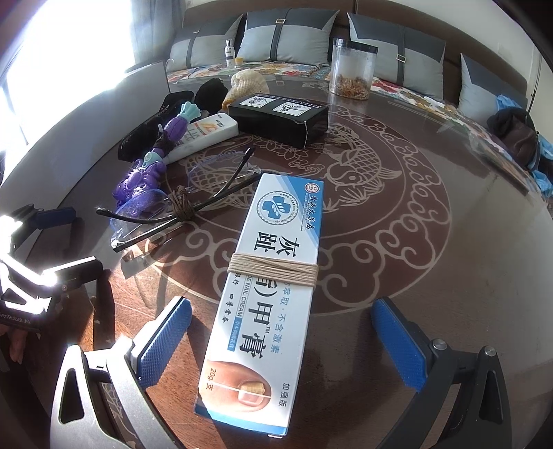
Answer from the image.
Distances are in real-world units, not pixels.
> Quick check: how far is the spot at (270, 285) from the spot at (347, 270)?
Roughly 6 cm.
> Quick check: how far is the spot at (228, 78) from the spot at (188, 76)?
Roughly 70 cm.
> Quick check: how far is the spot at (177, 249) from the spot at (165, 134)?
Roughly 12 cm.
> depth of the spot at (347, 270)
Roughly 13 cm.
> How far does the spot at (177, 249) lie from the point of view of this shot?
Roughly 14 cm.
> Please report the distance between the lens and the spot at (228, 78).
Roughly 42 cm.
